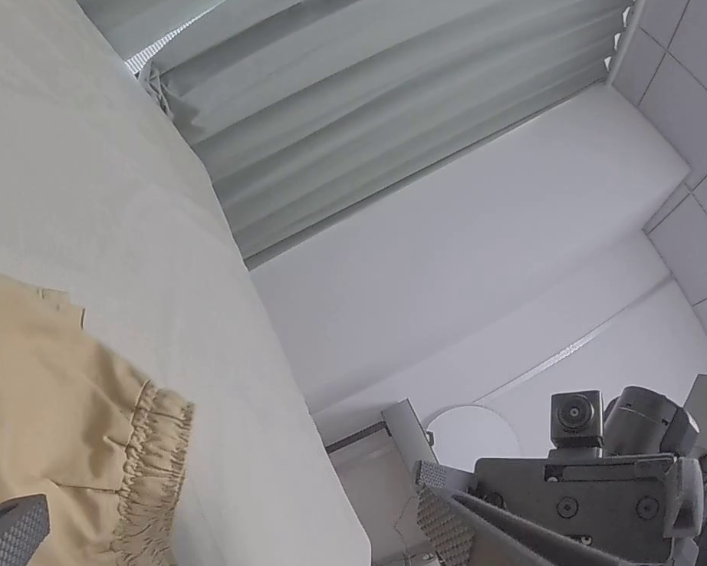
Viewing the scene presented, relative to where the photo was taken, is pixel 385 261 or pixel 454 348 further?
pixel 454 348

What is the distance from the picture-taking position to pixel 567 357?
263.9cm

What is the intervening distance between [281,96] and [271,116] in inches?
4.35

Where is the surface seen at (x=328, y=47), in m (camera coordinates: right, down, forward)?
(-0.047, -0.817, 1.297)

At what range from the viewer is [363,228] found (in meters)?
2.260

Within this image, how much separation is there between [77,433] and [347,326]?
2066 millimetres

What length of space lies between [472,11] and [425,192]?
1021 mm

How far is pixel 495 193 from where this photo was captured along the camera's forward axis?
2319 mm

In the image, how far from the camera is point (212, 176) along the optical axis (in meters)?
1.588

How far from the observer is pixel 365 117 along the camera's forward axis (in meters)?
1.717

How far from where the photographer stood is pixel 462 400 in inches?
99.40

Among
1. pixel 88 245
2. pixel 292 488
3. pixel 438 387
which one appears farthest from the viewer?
pixel 438 387

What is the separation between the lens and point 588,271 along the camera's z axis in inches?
109.75

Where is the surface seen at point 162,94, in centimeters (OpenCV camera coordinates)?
(-58.6, -63.1, 112.4)

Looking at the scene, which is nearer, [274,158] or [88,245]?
[88,245]

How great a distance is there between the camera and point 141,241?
1.369 ft

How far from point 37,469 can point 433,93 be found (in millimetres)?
1972

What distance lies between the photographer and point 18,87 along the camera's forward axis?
0.890 feet

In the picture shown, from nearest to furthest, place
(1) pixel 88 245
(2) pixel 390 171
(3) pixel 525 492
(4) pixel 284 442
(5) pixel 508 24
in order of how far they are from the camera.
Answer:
(3) pixel 525 492
(1) pixel 88 245
(4) pixel 284 442
(5) pixel 508 24
(2) pixel 390 171

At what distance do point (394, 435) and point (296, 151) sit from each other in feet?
5.347

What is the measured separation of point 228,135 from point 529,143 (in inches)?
72.02

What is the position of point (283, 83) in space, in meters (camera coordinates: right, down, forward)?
(-0.219, -0.718, 1.345)

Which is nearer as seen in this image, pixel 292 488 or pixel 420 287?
pixel 292 488
